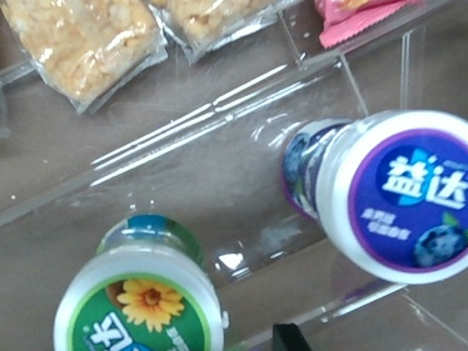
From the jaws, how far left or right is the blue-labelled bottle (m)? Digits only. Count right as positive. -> +0.085
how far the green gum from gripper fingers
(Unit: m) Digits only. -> 0.005
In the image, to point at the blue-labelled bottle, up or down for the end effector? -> up
